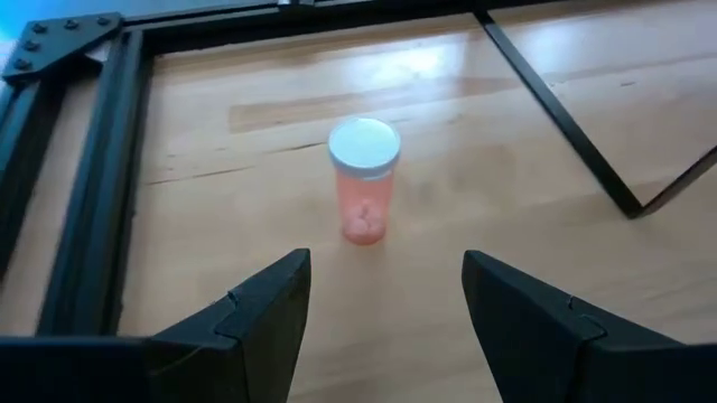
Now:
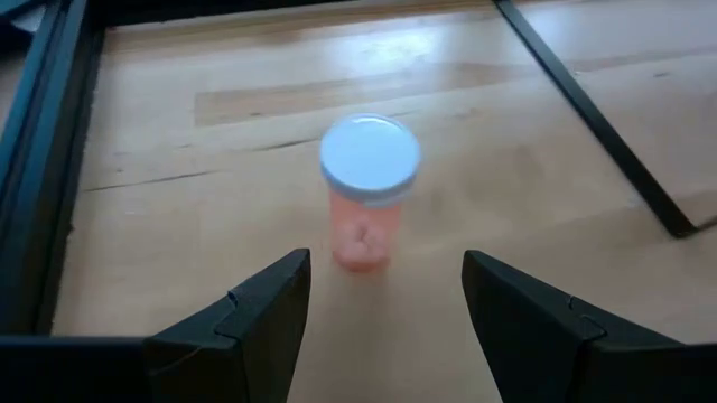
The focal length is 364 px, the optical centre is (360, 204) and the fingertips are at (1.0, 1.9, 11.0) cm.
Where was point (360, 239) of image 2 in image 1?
[362, 217]
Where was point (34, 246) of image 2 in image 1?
[111, 224]
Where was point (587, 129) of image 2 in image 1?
[558, 131]
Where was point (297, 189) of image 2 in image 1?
[312, 181]
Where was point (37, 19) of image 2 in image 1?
[105, 52]
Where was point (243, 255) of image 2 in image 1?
[271, 233]
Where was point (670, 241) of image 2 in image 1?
[625, 221]
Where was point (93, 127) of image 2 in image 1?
[148, 135]
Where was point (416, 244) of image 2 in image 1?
[412, 223]
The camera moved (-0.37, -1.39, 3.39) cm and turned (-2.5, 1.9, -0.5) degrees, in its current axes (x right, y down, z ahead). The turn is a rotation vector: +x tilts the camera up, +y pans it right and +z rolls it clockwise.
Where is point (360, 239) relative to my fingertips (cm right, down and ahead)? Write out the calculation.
Same point in image 1: (362, 217)
Lens distortion: small
With the camera's turn undone = (362, 217) rotated by (2.5, -1.9, 0.5) degrees = (350, 201)
Shift in y = 201 - 239 = -38 px
Pixels from centre = 201 - 204 = -3 px
Depth = (focal length * move down - pixels from centre * move ahead) / shift = (364 * (-1.39) - (-3) * 3.39) / (-38) = (-505.96 - (-10.17)) / (-38) = -495.79 / (-38) = 13.0 cm
Right of the camera = (x - centre x) * depth / focal length = (360 - 360) * 13.0 / 364 = 0.0 cm
Down from the camera = (y - centre y) * depth / focal length = (239 - 204) * 13.0 / 364 = 1.2 cm
Offset = (right, down, depth) - fingertips = (0.0, 1.2, 13.0) - (1.0, 1.9, 11.0) = (-1.0, -0.7, 2.0) cm
Would closing now pinch that exact spot? no
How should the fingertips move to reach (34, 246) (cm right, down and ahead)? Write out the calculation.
Same point in image 1: (111, 224)
Lens distortion: small
With the camera's turn undone = (111, 224) rotated by (2.5, -1.9, 0.5) degrees = (93, 206)
Shift in x = 93 - 34 = 59 px
Pixels from centre = 93 - 360 = -267 px
Depth = (focal length * move right - pixels from centre * move ahead) / shift = (364 * (-0.37) - (-267) * 3.39) / 59 = (-134.68 - (-905.13)) / 59 = 770.45 / 59 = 13.1 cm
Right of the camera ~ -11.9 cm
Down from the camera ~ 1.6 cm
Offset = (right, down, depth) - fingertips = (-11.9, 1.6, 13.1) - (1.0, 1.9, 11.0) = (-12.9, -0.3, 2.1) cm
Would closing now pinch that exact spot? no
